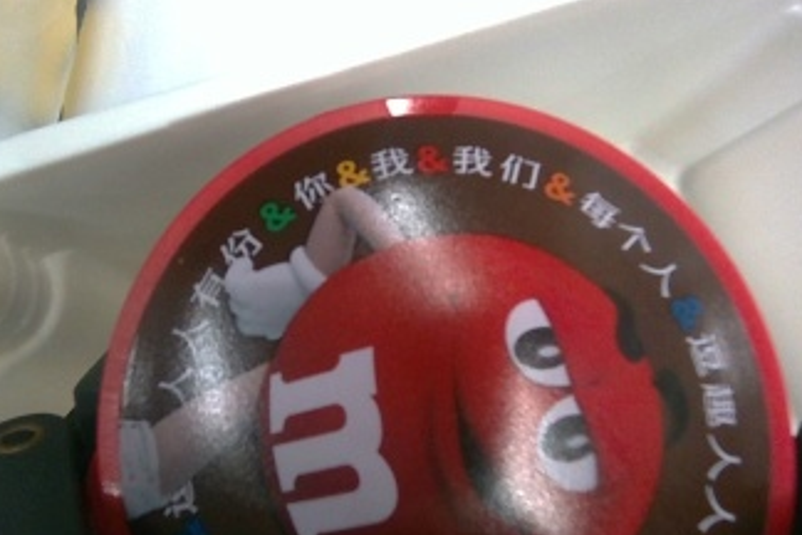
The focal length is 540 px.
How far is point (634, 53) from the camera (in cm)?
9.8
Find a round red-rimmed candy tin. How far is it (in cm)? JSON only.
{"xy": [441, 392], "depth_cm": 4.4}
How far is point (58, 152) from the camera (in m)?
0.06
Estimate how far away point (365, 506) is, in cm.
4.2
